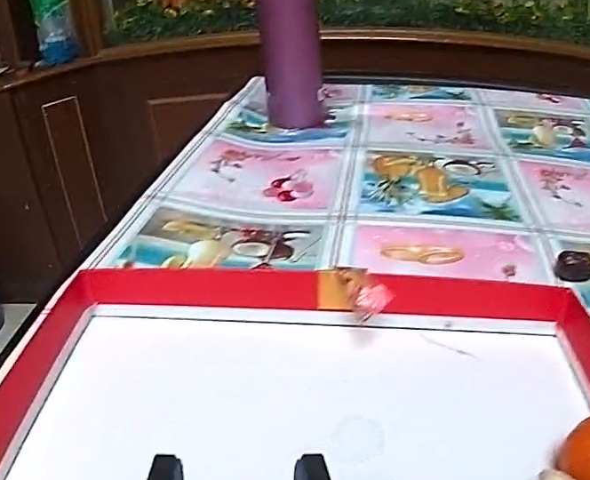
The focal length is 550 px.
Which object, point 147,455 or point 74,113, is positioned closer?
point 147,455

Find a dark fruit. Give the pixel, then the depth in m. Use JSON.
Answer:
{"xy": [576, 263], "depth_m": 0.308}

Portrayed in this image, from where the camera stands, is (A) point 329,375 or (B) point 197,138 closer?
(A) point 329,375

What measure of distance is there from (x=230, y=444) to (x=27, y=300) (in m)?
1.618

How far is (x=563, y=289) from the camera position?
259mm

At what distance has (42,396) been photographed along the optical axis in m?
0.219

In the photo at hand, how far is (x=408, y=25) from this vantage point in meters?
1.324

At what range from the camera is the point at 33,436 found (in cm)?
20.2

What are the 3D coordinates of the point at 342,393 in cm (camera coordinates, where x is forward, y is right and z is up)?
(23.1, 2.1, -6.6)

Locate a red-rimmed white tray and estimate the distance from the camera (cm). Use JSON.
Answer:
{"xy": [320, 288], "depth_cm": 26.8}

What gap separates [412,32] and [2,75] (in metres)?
1.089

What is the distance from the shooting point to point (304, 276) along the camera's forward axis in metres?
0.268

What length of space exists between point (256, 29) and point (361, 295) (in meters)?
1.225

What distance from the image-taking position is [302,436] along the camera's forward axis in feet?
0.683

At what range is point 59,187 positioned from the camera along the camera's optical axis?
1445 millimetres

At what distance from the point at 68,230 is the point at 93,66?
48.7 centimetres

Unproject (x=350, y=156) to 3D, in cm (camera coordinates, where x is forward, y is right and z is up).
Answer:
(49.4, 5.1, 7.7)

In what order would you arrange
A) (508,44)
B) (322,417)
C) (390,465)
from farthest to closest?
1. (508,44)
2. (322,417)
3. (390,465)

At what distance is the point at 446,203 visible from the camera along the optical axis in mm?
408

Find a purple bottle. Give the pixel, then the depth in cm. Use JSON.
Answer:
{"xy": [290, 27], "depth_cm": 52.6}
